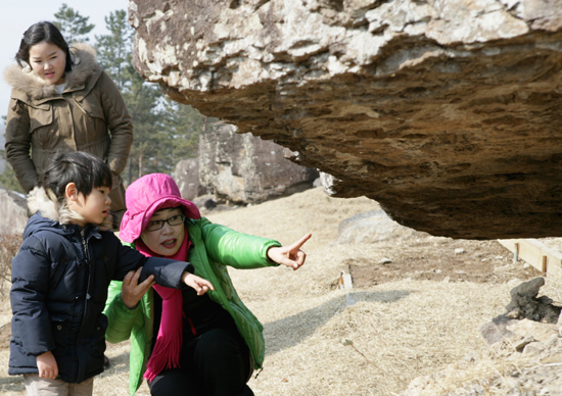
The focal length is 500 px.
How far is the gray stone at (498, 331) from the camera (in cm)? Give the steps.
Opposite edges: (481, 334), (517, 320)
Real size ≈ 23.9 cm
Size in pixels = √((517 − 481)² + (334 − 320)²) = 39 px
Depth = focal length × real size ÷ size in pixels = 500 × 23.9 ÷ 39 = 306.4 cm
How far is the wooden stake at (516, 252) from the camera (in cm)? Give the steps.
Opposite edges: (516, 242), (515, 262)
Real size ≈ 23.8 cm
Size in pixels = √((516 − 515)² + (262 − 242)²) = 20 px
Depth = focal length × real size ÷ size in pixels = 500 × 23.8 ÷ 20 = 595.0 cm
